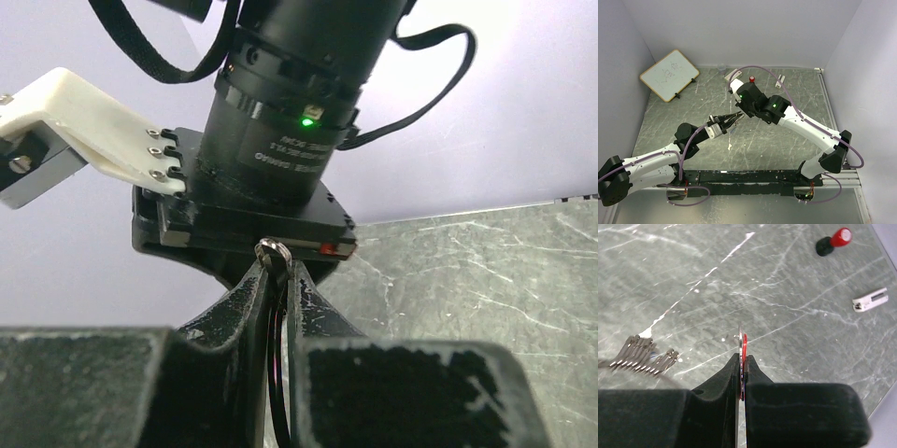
Which one is more distant from the lens: pixel <255, 109> or pixel <310, 199>? Format: JSON
=> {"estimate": "pixel <310, 199>"}
Looking at this photo, is pixel <242, 45> or pixel <136, 73> farther from where the picture was taken? Format: JSON
=> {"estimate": "pixel <136, 73>"}
What depth does the camera see pixel <242, 196> at? (Unit: metres) A rough figure will do. Format: JSON
=> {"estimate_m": 0.15}
